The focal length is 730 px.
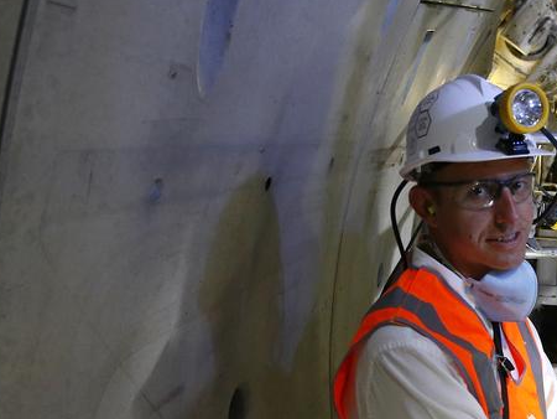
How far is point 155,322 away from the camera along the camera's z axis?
165cm

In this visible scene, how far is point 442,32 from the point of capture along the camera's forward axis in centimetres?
342

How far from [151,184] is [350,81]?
3.72 feet

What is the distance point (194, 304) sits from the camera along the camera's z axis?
1.84m

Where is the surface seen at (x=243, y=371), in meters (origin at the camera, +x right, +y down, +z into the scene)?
(-0.10, 0.49, 2.20)

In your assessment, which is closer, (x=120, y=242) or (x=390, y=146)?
(x=120, y=242)

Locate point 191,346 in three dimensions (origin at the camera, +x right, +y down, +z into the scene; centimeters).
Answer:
(-21, 34, 184)

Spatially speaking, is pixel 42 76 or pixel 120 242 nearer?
pixel 42 76

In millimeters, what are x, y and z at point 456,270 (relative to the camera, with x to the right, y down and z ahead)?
(481, 164, 1926)

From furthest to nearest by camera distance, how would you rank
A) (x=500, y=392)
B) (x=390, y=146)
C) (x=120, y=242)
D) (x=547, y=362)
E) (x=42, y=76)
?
(x=390, y=146), (x=547, y=362), (x=500, y=392), (x=120, y=242), (x=42, y=76)

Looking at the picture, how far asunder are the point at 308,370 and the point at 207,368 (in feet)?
3.20

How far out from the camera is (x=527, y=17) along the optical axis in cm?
547

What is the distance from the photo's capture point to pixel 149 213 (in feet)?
5.00

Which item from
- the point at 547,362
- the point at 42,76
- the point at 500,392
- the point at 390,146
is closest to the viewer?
the point at 42,76

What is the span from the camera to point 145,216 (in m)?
1.51

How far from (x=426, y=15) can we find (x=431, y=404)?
1.85m

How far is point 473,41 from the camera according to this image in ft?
14.0

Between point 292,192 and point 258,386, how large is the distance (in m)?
0.63

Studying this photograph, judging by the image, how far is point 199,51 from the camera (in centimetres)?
154

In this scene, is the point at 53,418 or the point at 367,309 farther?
the point at 367,309

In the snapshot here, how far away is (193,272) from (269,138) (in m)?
0.44

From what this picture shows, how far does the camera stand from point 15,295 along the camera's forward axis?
119cm

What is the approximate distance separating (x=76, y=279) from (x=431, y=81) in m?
2.80
